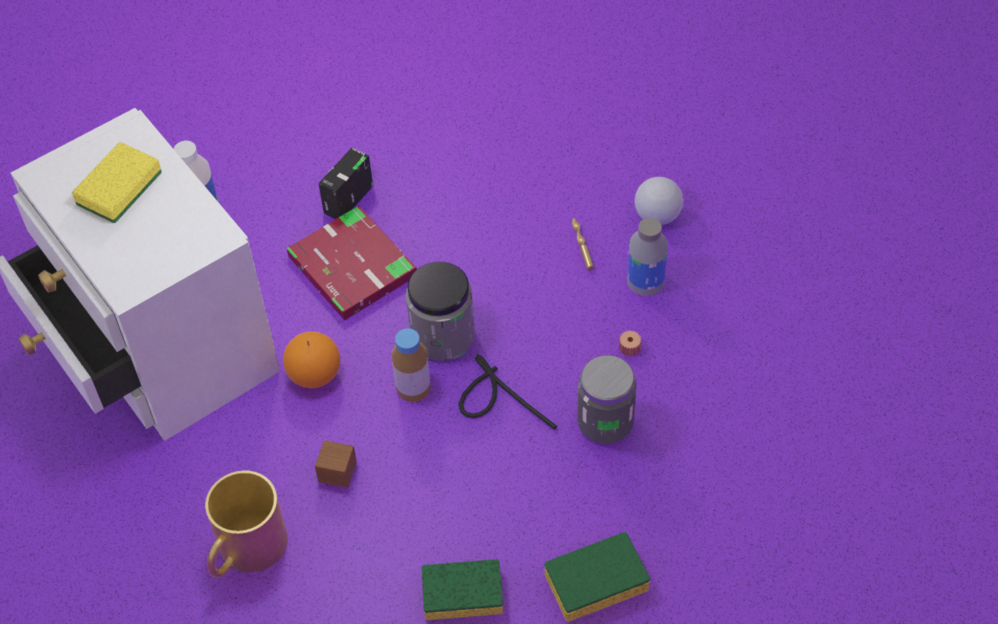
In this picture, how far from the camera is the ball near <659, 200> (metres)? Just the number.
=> 2.23
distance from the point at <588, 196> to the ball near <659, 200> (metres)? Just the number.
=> 0.13
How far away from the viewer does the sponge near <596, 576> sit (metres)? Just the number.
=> 1.94
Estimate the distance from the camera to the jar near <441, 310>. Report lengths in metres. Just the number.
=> 2.07
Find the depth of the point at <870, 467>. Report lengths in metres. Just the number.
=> 2.05
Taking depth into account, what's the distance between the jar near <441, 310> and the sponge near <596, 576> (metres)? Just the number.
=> 0.39
